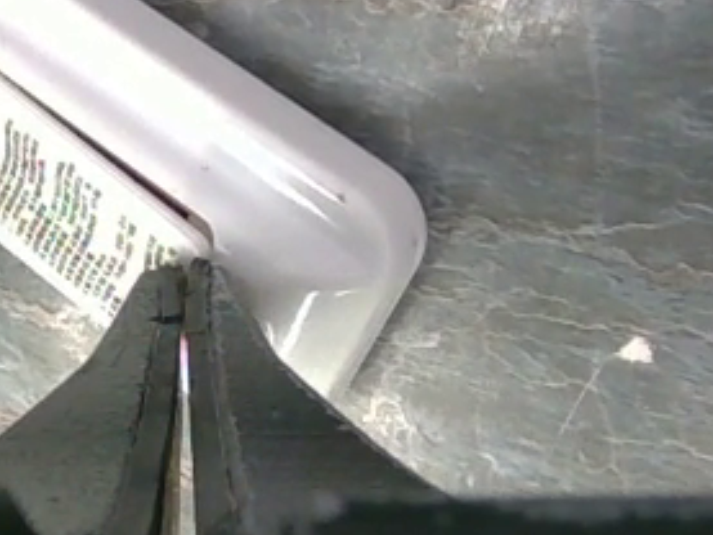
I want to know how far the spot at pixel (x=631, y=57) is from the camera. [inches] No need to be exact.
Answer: Estimated at 5 inches.
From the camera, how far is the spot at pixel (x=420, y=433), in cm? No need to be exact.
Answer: The camera is 17 centimetres from the spot at pixel (x=420, y=433).
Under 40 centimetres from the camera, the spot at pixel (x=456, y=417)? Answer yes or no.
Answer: yes
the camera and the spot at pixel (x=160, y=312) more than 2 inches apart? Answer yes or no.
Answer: yes
